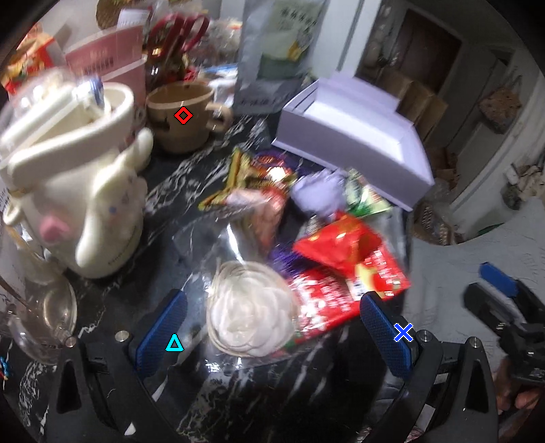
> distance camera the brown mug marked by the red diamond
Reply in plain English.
Close to 0.19 m.
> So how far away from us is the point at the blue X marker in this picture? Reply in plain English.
Close to 0.07 m.
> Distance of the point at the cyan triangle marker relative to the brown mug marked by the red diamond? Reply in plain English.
Looks like 0.22 m.
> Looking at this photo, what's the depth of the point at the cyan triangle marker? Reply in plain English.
I'd estimate 0.13 m.
